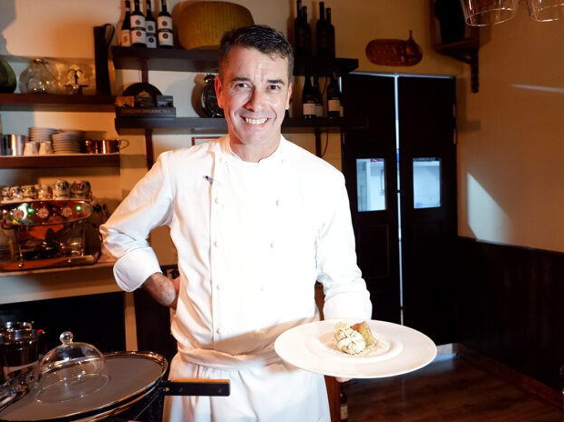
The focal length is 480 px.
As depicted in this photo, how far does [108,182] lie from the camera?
10.3 ft

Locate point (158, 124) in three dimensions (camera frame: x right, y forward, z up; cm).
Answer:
(-68, 268, 48)

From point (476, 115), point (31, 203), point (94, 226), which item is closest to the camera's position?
point (31, 203)

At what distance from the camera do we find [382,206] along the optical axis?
143 inches

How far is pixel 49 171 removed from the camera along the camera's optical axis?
3.02 meters

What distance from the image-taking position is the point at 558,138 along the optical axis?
295cm

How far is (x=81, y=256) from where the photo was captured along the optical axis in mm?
2650

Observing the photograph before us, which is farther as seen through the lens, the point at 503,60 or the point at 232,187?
the point at 503,60

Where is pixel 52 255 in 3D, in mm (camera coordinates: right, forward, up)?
(-1260, 2657, -243)

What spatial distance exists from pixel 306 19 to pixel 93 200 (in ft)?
5.97

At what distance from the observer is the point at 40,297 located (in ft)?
9.54

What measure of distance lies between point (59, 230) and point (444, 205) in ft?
9.12

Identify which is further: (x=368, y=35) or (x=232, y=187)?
(x=368, y=35)

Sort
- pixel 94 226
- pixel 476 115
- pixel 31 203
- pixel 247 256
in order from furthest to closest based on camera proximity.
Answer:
pixel 476 115
pixel 94 226
pixel 31 203
pixel 247 256

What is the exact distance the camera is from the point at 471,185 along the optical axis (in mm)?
3720

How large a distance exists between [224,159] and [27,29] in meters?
2.11

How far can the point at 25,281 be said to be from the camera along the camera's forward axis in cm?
289

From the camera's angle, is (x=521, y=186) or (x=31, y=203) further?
(x=521, y=186)

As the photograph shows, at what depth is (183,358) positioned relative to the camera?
4.56ft

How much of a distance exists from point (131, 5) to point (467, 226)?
286 centimetres

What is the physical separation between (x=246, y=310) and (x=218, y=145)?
51cm

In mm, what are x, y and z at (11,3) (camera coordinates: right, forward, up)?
(-1558, 2789, 1199)

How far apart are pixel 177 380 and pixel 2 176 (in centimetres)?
256
